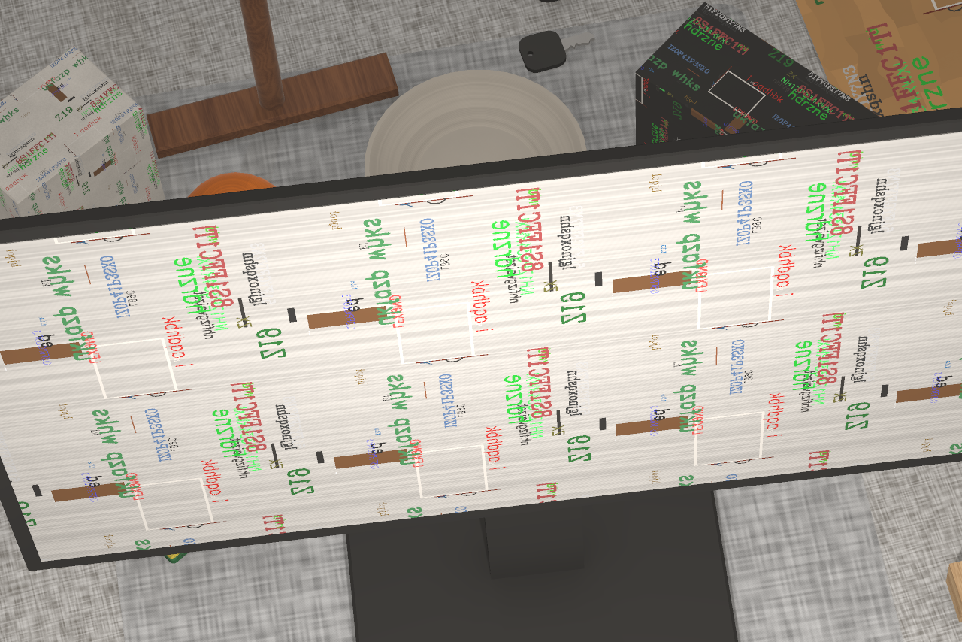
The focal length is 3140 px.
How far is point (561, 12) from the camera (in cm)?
205.3
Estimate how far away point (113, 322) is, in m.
1.522
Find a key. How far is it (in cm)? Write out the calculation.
Location: (549, 49)
Edge pixels: (522, 57), (594, 36)
Span in pixels = √((594 - 522)² + (57 - 36)²) = 75 px
Real span ≈ 4.9 cm
Distance from the camera = focal length × real span / span in pixels = 3140 × 4.9 / 75 = 205.1 cm
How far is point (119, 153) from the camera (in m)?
1.855
